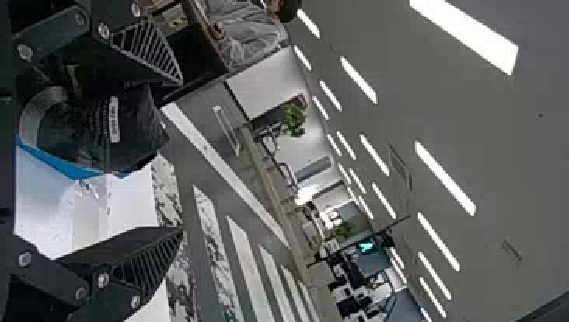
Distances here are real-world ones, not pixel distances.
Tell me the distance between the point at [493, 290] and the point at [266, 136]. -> 575.2 cm.
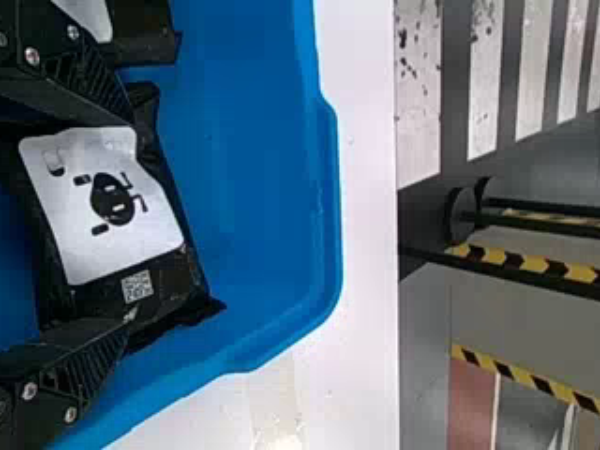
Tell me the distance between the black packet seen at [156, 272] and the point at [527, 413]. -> 504.7 cm.
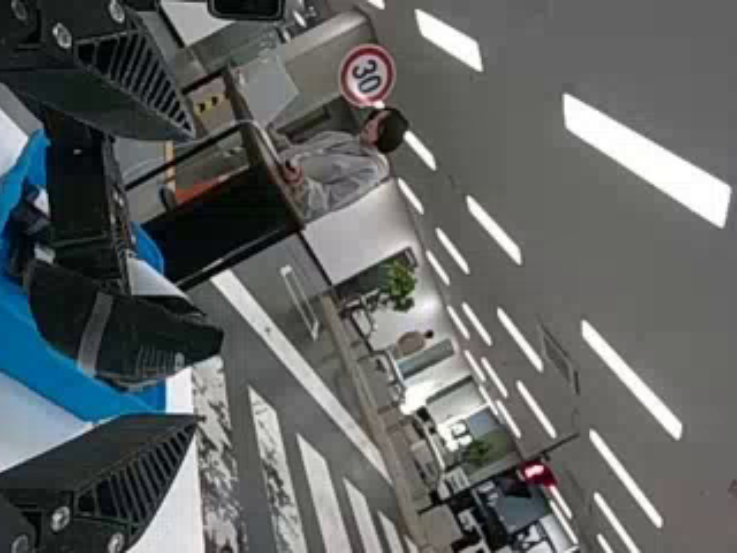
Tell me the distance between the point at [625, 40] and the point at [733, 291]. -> 143.4 cm.
